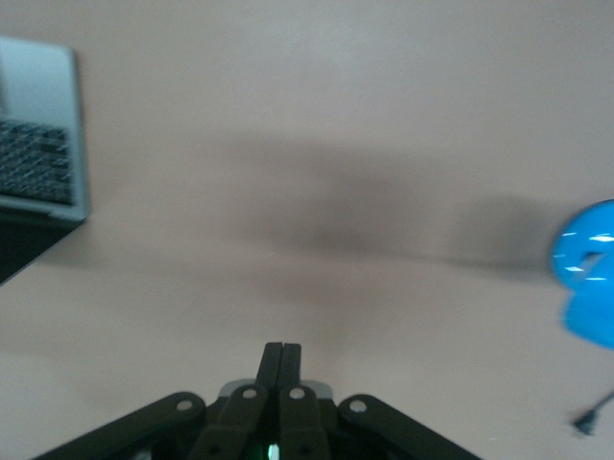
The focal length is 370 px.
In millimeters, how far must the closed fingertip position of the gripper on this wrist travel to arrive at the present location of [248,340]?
433

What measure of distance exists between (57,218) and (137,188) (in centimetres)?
12.1

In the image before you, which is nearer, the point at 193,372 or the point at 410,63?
the point at 410,63

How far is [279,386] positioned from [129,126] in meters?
0.434

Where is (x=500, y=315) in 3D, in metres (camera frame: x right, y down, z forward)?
(0.280, 0.124, 0.541)

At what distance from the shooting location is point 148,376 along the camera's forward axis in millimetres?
610

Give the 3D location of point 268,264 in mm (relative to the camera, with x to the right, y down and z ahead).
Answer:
(-58, 47, 522)

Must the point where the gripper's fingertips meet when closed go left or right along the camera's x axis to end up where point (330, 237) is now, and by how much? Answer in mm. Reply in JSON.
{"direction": "right", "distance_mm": 39}

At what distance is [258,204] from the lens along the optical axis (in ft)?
1.603

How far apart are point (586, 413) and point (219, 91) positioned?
29.40 inches

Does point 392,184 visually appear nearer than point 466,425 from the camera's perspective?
Yes

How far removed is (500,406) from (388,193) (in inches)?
16.60

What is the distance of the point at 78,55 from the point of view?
0.427m

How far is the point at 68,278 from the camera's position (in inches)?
21.41

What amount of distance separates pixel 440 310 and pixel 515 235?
147 millimetres

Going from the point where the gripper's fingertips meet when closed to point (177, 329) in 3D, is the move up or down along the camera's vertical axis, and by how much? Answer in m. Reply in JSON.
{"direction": "down", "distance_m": 0.091}

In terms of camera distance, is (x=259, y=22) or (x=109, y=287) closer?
(x=259, y=22)

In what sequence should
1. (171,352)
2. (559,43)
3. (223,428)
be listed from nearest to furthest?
(223,428) < (559,43) < (171,352)

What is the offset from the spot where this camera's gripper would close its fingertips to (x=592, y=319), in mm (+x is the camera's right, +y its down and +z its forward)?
(226, 7, 115)

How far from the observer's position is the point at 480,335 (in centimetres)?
55.6

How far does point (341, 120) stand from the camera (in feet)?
1.456

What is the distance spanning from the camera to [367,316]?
0.550 m

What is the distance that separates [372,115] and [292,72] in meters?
0.106

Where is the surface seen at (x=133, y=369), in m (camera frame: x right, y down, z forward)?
(-0.289, 0.227, 0.606)

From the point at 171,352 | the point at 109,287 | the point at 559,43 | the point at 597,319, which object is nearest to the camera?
the point at 597,319

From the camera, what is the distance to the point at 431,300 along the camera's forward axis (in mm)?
535

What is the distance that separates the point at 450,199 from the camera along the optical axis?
47.7cm
